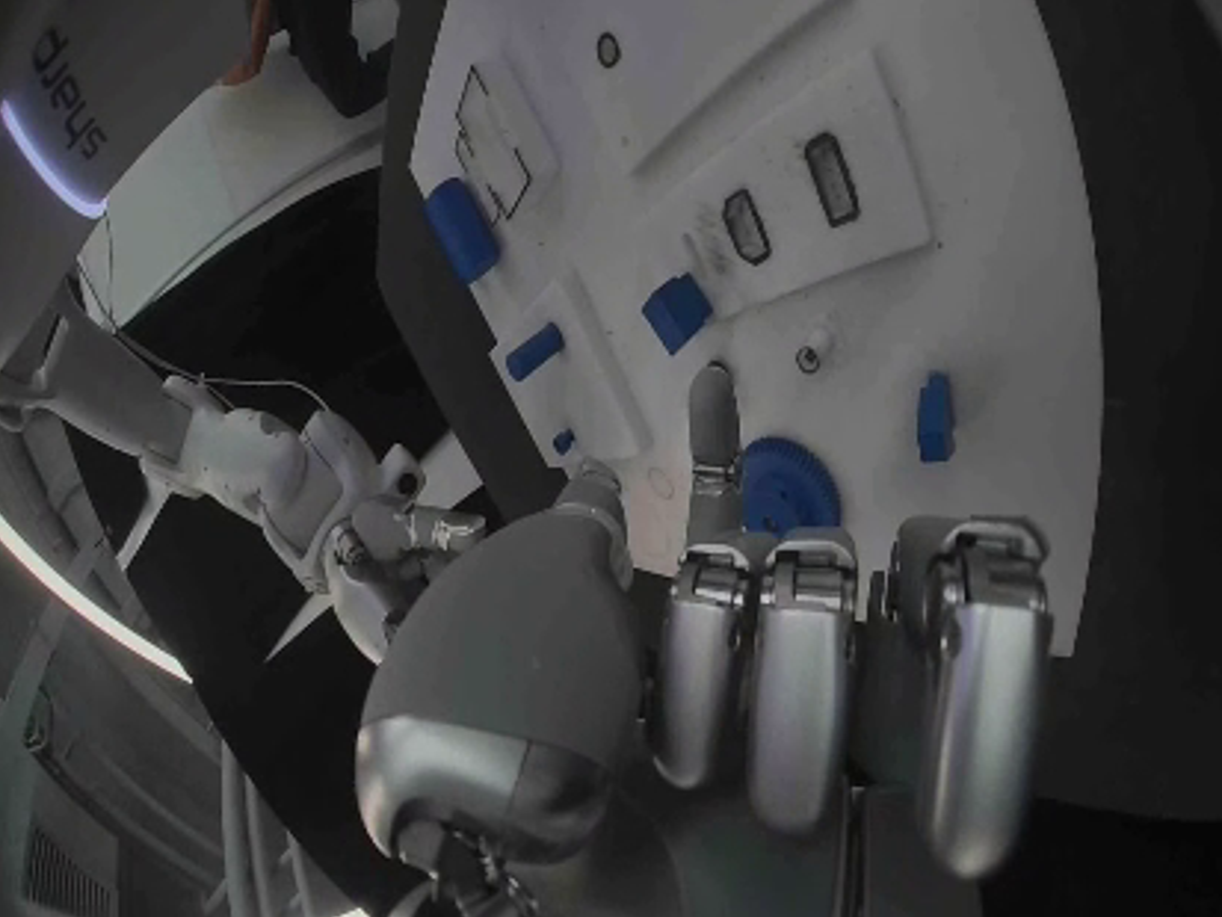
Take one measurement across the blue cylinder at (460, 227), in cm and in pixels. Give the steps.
Real span: about 6.0 cm
Opposite edges: (440, 187), (484, 274)
Span in pixels = sqrt((484 - 440)^2 + (274 - 187)^2) = 97 px
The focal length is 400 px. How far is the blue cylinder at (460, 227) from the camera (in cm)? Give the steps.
Depth = focal length * real span / span in pixels = 400 * 6.0 / 97 = 24.7 cm
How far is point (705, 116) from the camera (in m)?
0.124
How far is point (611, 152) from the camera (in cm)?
15.1
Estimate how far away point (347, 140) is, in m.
1.173
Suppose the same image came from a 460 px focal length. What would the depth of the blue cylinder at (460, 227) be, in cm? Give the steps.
Depth = focal length * real span / span in pixels = 460 * 6.0 / 97 = 28.5 cm
